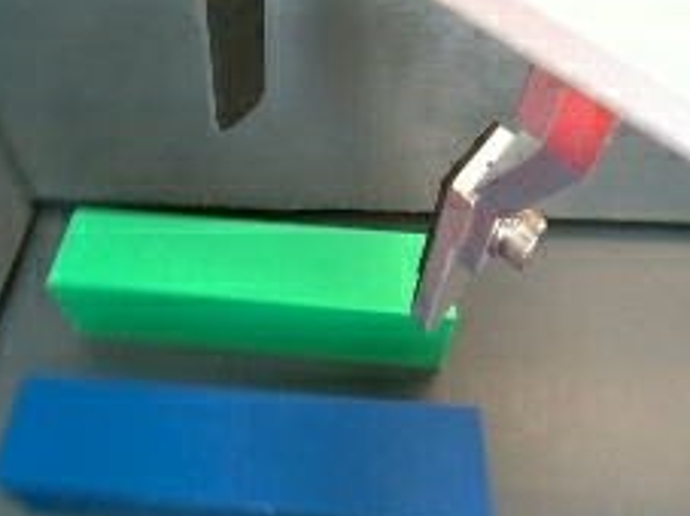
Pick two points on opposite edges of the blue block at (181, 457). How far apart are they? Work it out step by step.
Physical size ≈ 19.8 cm
Edges: (3, 443), (488, 483)
Size in pixels = √((488 - 3)² + (483 - 443)²) = 487 px
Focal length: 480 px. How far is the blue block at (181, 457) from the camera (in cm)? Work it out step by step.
Depth = focal length · physical size / size in pixels = 480 · 19.8 / 487 = 19.5 cm
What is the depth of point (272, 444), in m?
0.193
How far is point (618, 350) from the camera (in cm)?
24.5
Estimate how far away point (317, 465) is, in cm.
18.8
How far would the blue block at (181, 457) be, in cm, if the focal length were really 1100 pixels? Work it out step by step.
Depth = focal length · physical size / size in pixels = 1100 · 19.8 / 487 = 44.7 cm
